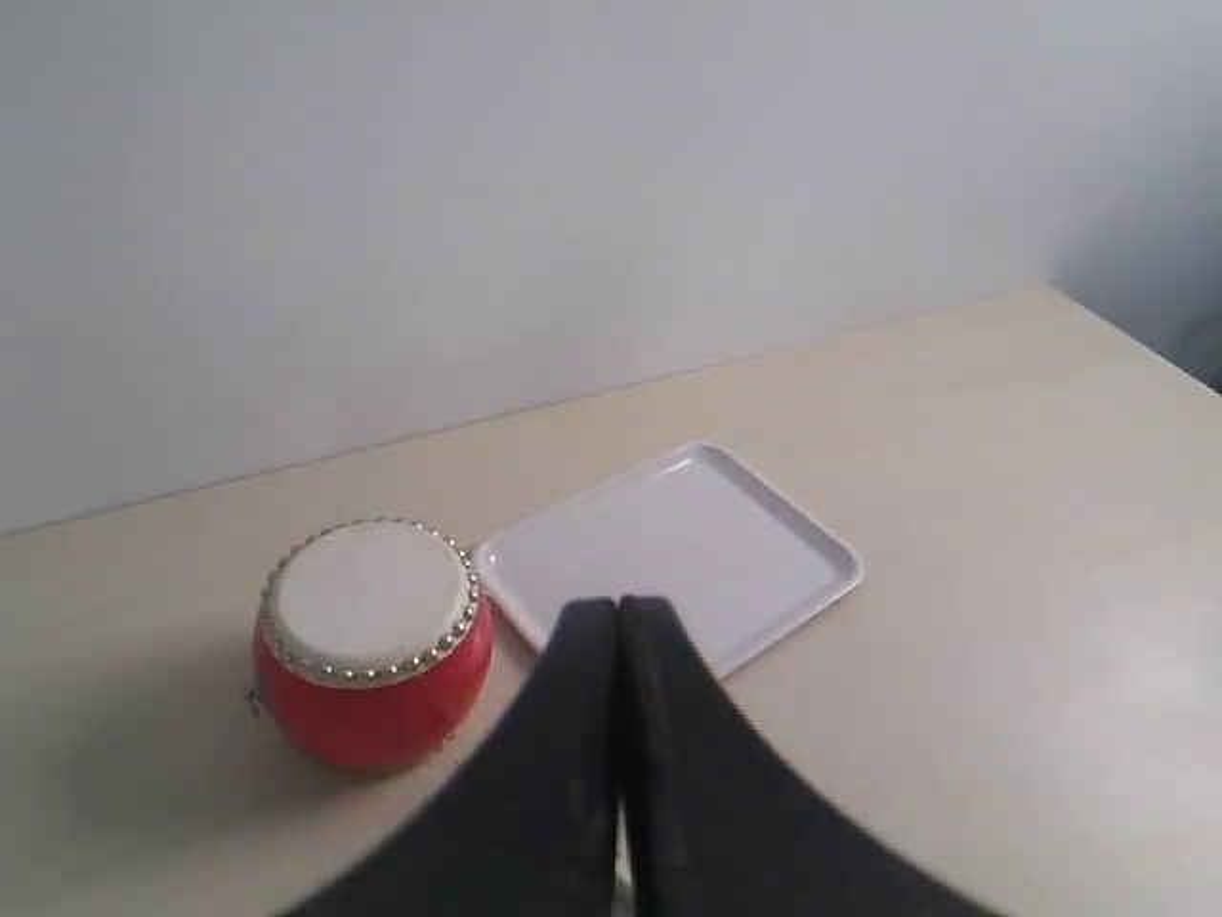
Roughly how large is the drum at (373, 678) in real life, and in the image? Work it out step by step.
Physical size ≈ 14.5 cm
Endpoints: (373, 520), (373, 772)
Size in the image = 772 - 520 = 252 px
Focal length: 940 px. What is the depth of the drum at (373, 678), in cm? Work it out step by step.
Distance = focal length · physical size / size in the image = 940 · 14.5 / 252 = 54.1 cm
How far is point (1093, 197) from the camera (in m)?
1.06
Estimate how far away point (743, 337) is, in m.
0.93
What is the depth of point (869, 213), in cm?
90.3
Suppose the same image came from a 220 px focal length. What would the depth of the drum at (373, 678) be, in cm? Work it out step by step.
Distance = focal length · physical size / size in the image = 220 · 14.5 / 252 = 12.7 cm
